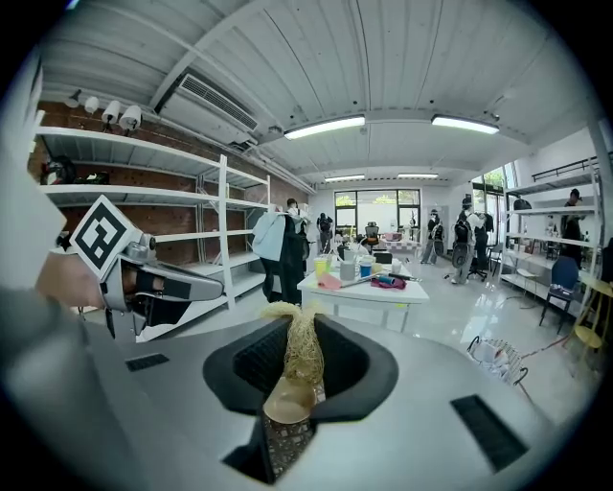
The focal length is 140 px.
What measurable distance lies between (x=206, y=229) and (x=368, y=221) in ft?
15.301

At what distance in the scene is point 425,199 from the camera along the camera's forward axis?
4.018 meters

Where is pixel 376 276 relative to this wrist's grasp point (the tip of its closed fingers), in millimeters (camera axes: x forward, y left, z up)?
(571, -373, -118)

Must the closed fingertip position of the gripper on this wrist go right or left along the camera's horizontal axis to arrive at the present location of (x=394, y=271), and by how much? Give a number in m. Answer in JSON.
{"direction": "right", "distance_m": 0.496}

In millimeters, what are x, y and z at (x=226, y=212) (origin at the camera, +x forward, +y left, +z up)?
(2321, 1362, 533)

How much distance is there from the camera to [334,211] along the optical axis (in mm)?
4999

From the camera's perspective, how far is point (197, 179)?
1.719 metres

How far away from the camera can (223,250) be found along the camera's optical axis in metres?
1.630

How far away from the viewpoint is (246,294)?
6.996 ft

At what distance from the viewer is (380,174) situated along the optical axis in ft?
13.413

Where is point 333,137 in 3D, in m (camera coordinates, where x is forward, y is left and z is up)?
(2.501, -0.587, 2.113)

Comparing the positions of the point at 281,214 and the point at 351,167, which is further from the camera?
the point at 351,167

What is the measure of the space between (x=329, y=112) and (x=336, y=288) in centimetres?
256.5

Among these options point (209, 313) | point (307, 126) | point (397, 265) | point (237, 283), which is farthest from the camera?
point (237, 283)

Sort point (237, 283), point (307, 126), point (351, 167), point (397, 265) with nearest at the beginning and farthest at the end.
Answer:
point (397, 265) → point (307, 126) → point (237, 283) → point (351, 167)

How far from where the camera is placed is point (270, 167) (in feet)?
10.192

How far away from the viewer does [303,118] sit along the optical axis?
6.461 ft

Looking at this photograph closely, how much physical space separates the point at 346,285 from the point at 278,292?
2.424 ft

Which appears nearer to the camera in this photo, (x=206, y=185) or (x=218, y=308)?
(x=218, y=308)

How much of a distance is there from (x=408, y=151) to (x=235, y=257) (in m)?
4.200

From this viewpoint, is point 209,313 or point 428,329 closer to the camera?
point 428,329

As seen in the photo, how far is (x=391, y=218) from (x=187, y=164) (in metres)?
5.358

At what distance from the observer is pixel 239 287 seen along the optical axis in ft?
6.637

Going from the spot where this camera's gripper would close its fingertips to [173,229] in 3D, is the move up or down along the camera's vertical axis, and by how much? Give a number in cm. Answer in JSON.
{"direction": "up", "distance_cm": 22.9}

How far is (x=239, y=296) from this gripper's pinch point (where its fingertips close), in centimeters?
230.7

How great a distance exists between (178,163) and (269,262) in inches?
61.47

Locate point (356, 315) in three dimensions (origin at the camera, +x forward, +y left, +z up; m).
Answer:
(1.541, -0.613, -0.858)
